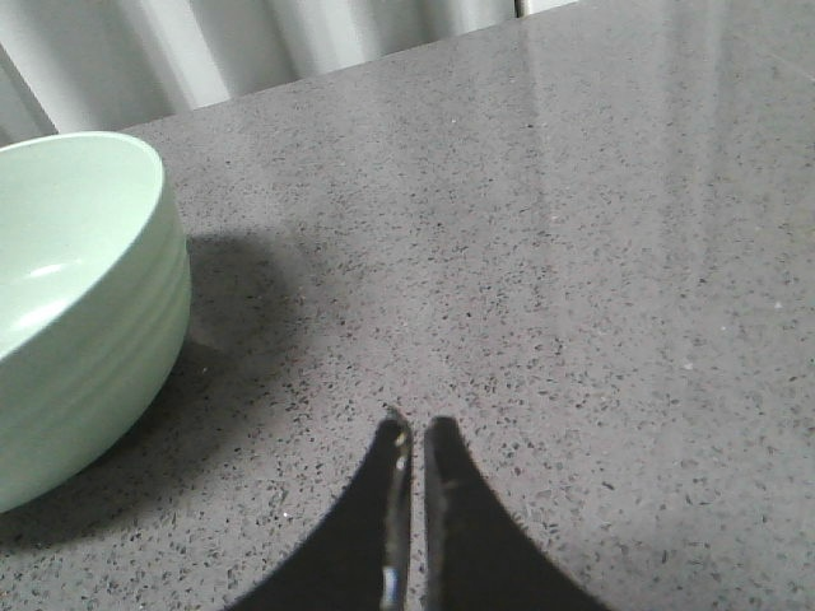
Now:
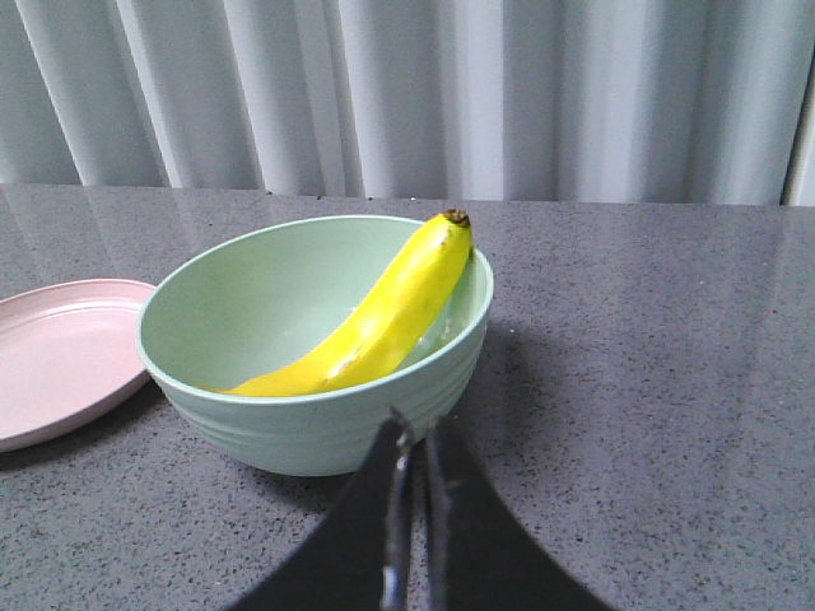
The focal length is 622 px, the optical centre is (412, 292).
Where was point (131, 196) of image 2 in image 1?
out of view
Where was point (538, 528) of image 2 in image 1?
[319, 467]
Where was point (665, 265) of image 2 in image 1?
[415, 114]
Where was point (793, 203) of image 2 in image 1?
[528, 12]
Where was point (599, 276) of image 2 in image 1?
[348, 149]
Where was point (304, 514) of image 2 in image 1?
[17, 576]
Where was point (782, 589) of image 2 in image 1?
[595, 424]
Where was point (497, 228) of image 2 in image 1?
[228, 132]
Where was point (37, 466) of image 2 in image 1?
out of view
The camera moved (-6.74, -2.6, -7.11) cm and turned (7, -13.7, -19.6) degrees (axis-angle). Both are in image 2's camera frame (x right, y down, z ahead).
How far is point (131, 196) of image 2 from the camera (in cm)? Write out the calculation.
In image 1: out of view, so can't triangulate
Estimated depth: about 78.6 cm
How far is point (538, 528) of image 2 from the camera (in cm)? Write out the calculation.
In image 1: (319, 467)
Lens distortion: small
Corrected for the turn = (319, 467) rotated by (-7, 13.7, 19.6) degrees = (397, 530)
Disparity in x = 397 - 538 = -141 px
Pixels from centre = 397 - 412 = -15 px
Depth = (focal length * move right - pixels from centre * move ahead) / disparity = (622 * (-6.74) - (-15) * (-7.11)) / (-141) = (-4192.28 - 106.65) / (-141) = -4298.93 / (-141) = 30.5 cm
